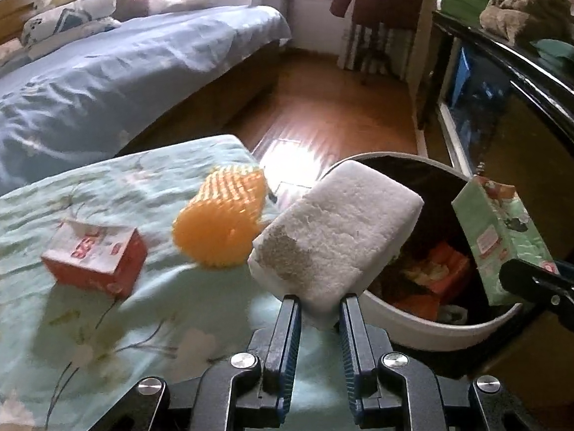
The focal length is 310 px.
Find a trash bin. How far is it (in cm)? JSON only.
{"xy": [451, 338], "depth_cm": 17.2}
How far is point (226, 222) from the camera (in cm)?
19.8
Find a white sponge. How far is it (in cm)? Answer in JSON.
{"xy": [336, 237], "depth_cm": 12.9}
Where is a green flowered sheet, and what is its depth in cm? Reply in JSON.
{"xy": [81, 346], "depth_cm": 16.3}
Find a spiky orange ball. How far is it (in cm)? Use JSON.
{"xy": [224, 216], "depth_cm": 19.7}
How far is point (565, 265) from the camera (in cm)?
15.9
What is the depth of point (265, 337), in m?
0.09
